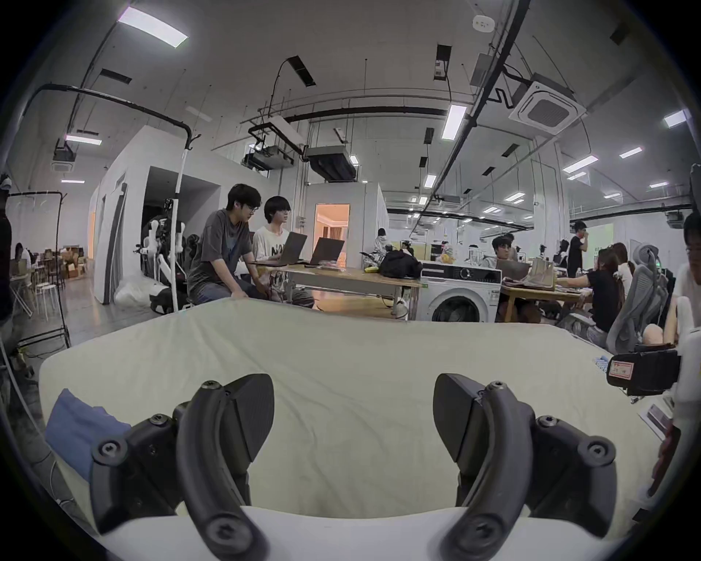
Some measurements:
[request] The spot at (302, 421) — depth?
[reply] It's about 31.0 centimetres away.
[request] Which one is deeper in the image, the spot at (348, 255) or the spot at (407, 440)?
[reply] The farther one is the spot at (348, 255).
[request] I need to know which of the spot at (314, 391) and the spot at (309, 351) is farther from the camera.
[reply] The spot at (309, 351) is the farther one.
